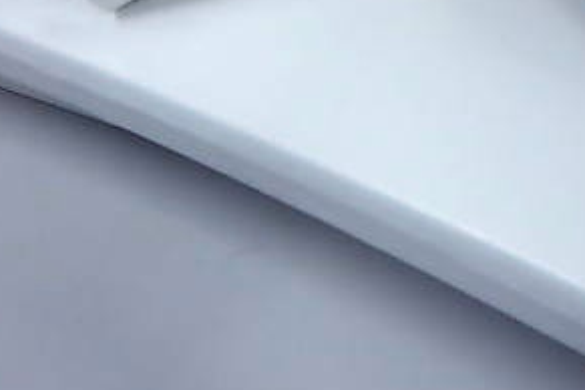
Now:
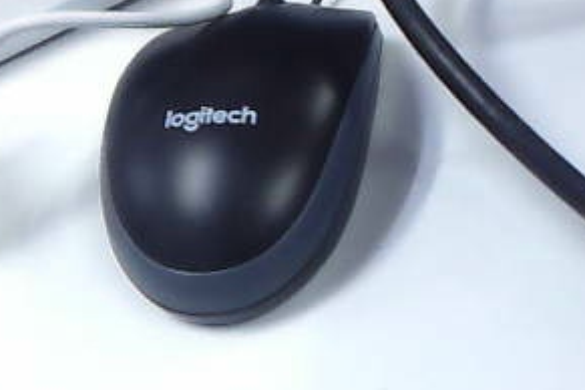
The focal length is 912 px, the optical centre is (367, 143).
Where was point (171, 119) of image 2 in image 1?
out of view
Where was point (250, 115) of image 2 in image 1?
out of view
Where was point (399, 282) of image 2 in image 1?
out of view
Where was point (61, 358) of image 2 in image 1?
[500, 71]
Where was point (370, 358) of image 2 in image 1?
out of view
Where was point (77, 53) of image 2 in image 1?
out of view
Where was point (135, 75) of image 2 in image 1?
out of view
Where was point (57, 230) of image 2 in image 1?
out of view
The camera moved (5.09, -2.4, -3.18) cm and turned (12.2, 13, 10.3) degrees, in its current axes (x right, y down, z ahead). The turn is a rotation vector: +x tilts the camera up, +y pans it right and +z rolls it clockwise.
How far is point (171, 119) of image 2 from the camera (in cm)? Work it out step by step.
Same point in image 1: out of view, so can't triangulate
Estimated depth ≈ 19.4 cm
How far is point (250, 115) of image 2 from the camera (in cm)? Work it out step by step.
Same point in image 1: out of view, so can't triangulate
Estimated depth ≈ 19.3 cm
